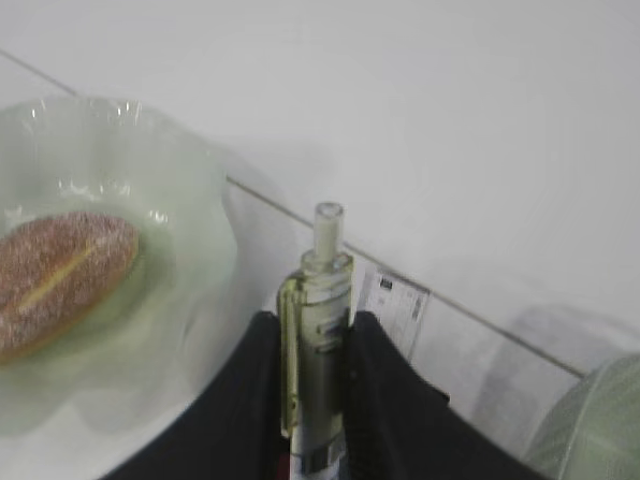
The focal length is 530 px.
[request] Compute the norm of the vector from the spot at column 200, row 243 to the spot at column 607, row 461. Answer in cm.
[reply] ~29.4 cm.
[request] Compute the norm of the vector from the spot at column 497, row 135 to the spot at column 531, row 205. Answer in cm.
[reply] ~7.1 cm.
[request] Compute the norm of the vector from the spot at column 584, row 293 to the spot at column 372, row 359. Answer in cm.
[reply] ~35.4 cm.
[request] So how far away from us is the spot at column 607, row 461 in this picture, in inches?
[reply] ~13.3 in.
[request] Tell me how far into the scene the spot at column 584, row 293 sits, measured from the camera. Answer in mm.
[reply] ~395 mm.
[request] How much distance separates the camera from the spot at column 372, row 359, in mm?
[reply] ~94 mm.
